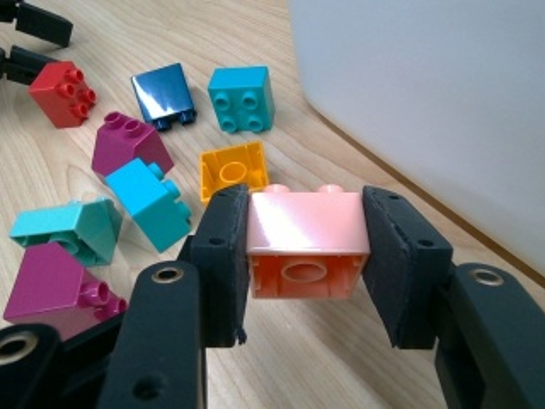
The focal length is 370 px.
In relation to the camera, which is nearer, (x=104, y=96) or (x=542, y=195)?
(x=542, y=195)

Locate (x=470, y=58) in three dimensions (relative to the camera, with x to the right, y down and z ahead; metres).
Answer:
(0.057, -0.042, 0.105)

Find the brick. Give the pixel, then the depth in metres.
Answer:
(302, 224), 0.099 metres

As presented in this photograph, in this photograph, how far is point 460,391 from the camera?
64 mm

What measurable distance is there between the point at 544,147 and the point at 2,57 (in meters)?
0.30

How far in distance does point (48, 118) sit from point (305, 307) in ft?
0.78

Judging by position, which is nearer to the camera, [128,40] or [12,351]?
[12,351]

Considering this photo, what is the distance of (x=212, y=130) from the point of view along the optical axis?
23.0cm

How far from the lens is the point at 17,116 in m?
0.28

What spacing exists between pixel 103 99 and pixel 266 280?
228 mm

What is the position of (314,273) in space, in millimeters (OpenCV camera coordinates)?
(12, 21, 110)

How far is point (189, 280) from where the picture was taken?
0.228 ft

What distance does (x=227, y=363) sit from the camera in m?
0.14

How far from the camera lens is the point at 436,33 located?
0.11 meters

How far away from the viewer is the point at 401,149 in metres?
0.16

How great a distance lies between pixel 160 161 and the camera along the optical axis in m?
0.21

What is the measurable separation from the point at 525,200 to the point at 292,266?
0.260 ft
